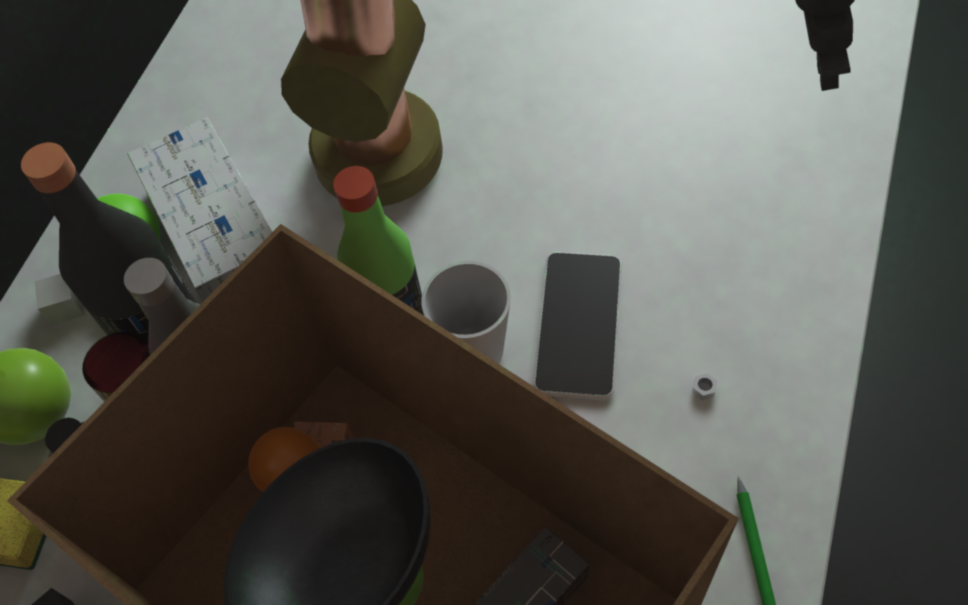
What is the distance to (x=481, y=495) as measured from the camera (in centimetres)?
87.7

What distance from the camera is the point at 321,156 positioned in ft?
3.382

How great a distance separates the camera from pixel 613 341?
936mm

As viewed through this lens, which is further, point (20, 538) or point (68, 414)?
point (68, 414)

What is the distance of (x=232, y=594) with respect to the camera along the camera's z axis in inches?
26.97

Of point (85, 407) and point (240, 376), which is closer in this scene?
point (240, 376)

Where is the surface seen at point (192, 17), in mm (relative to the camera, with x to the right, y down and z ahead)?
(-332, -325, 1191)

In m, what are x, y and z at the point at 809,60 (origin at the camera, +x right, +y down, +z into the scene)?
(0.341, -0.254, 1.096)

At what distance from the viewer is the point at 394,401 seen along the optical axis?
916mm

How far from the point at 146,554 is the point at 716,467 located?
472 millimetres

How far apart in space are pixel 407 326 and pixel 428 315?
121 mm

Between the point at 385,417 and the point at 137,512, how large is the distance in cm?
22.3

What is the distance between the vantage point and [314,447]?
820mm

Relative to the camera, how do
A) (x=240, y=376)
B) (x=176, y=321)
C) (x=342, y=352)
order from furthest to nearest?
(x=342, y=352) > (x=240, y=376) > (x=176, y=321)

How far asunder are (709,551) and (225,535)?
1.423 ft

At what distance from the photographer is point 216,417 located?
0.821m

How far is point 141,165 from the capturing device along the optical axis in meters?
1.004
